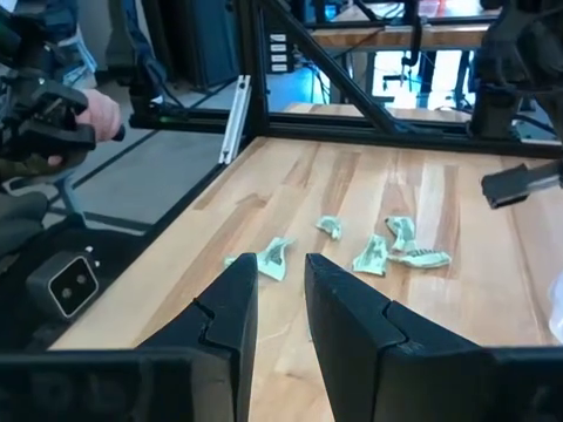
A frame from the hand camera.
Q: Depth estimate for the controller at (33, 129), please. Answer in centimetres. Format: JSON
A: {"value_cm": 34.5}
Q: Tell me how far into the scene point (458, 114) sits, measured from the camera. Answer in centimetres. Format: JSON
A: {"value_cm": 66.6}
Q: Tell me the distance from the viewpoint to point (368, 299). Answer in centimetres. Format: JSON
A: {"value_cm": 8.1}
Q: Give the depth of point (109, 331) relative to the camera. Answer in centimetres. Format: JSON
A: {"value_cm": 32.3}
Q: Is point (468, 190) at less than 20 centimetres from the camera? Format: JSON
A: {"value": false}
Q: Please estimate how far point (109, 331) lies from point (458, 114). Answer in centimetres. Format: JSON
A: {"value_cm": 62.3}
